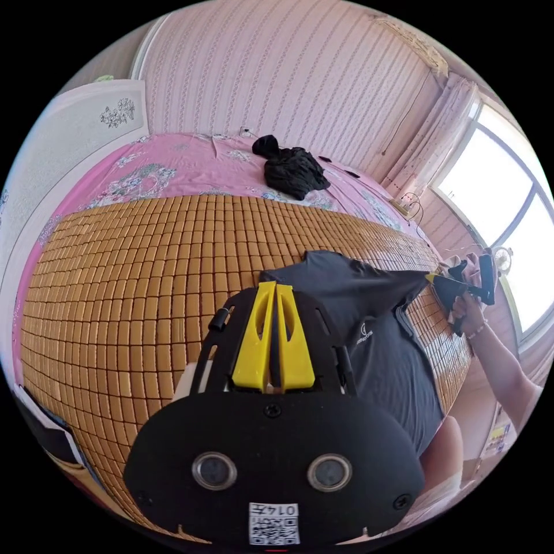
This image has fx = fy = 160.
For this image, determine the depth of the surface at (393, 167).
It's 125.2 centimetres away.
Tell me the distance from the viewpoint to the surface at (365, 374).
It's 23.0 centimetres away.
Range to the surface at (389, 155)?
The depth is 116.8 centimetres.
